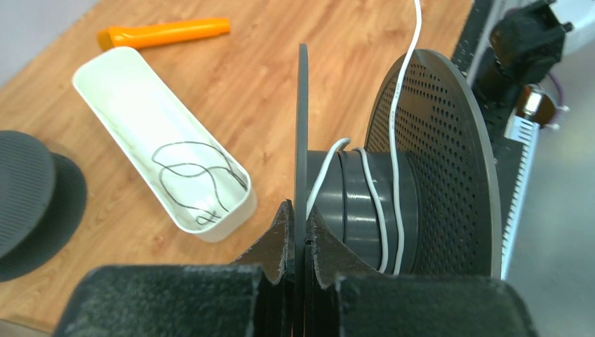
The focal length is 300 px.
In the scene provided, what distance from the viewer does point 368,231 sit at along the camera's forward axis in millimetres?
151

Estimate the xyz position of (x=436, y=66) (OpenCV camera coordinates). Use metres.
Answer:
(0.059, -0.046, 0.133)

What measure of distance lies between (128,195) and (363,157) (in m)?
0.414

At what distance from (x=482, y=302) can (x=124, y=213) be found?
49.9 cm

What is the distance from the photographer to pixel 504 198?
0.437 metres

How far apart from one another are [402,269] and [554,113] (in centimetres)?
52.0

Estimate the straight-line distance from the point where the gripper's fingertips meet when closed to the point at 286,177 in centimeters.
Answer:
31.4

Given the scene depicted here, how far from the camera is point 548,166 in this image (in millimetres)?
458

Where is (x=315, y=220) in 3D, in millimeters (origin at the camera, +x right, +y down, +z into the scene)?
(5, 18, 114)

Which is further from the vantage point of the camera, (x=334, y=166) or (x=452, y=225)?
(x=334, y=166)

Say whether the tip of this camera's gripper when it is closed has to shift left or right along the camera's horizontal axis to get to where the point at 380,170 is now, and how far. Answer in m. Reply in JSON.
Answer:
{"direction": "right", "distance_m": 0.043}

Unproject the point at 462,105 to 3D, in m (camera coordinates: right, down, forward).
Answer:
(0.060, -0.025, 0.113)

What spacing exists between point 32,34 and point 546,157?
909 millimetres

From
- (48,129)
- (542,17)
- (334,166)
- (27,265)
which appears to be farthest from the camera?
(48,129)

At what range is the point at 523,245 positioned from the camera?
41.1cm

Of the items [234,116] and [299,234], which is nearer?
[299,234]

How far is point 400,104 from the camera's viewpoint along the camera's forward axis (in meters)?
0.173

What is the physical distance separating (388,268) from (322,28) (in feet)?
1.799

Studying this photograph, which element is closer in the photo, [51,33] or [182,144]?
[182,144]

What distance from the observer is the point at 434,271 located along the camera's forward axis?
5.06 inches

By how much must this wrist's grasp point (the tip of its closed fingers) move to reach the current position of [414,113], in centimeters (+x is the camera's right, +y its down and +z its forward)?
(5.8, -4.7, 0.4)

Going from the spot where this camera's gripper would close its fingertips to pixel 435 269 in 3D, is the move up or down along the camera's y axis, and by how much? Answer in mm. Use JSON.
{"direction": "down", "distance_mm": 25}

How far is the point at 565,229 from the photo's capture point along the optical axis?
1.374ft

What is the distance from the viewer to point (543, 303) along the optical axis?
15.00 inches

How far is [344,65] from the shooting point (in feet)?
1.804

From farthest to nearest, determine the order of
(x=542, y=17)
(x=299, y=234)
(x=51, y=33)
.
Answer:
1. (x=51, y=33)
2. (x=542, y=17)
3. (x=299, y=234)

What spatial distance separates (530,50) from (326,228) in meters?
0.431
